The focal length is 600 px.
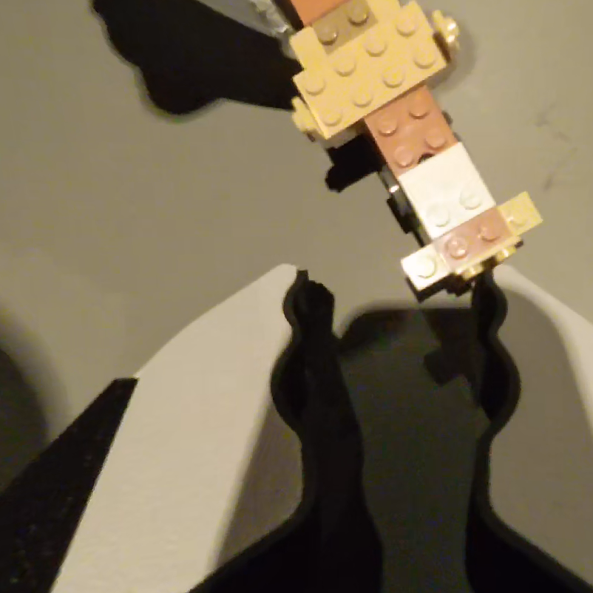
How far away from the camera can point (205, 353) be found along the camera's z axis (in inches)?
4.00

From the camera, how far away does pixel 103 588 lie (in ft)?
0.22

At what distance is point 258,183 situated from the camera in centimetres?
18.4

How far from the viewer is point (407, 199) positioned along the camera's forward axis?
13.5cm

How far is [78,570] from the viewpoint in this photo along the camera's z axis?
0.227 ft
